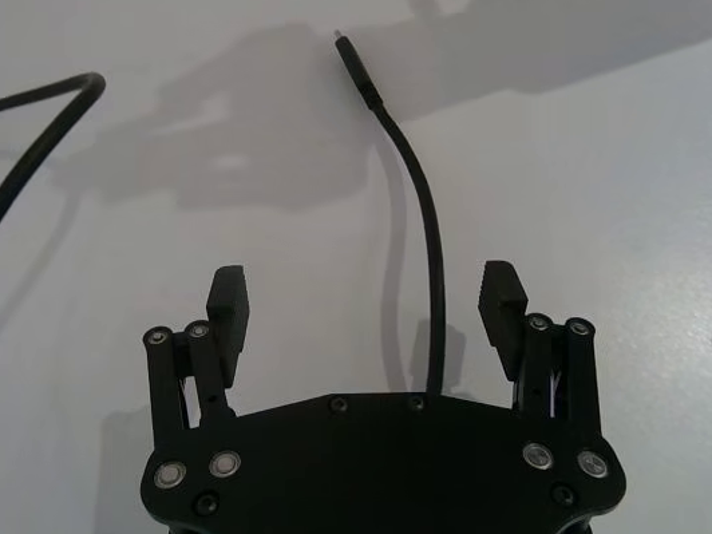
How much distance separates the camera from the surface at (174, 180)?
About 24.7 centimeters
How much distance separates the camera from the surface at (202, 51)?
About 28.8 centimeters
How much distance separates the camera from the surface at (119, 311)?
About 21.3 centimeters
How much distance separates the camera from the surface at (406, 79)?
About 28.8 centimeters
How much distance separates the camera from the surface at (586, 110)?
About 27.9 centimeters
How much distance separates the camera from the surface at (451, 98)?
About 28.1 centimeters
Let me check the distance from the surface at (174, 180) to the surface at (569, 271).
About 18.5 centimeters
Could you estimate how far the surface at (569, 271) is from the camera?
About 23.2 centimeters
